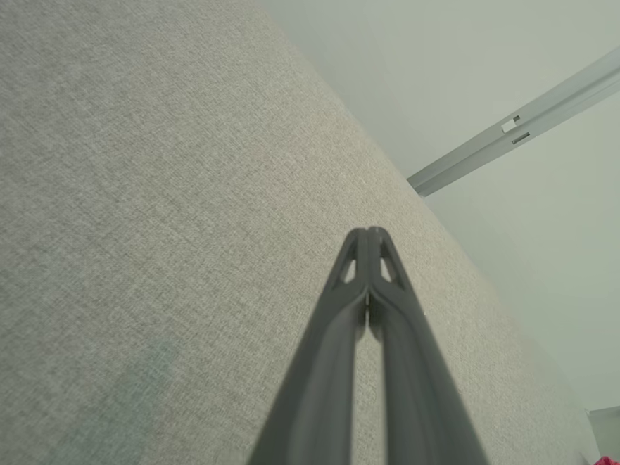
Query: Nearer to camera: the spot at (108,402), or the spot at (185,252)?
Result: the spot at (108,402)
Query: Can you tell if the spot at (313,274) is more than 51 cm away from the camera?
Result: no
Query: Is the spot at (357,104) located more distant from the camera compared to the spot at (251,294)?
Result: yes
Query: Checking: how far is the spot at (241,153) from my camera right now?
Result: 21.6 cm
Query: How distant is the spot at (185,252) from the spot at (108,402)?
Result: 6.4 cm
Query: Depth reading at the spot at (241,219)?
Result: 19.5 cm
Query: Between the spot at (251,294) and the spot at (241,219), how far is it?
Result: 4.2 cm
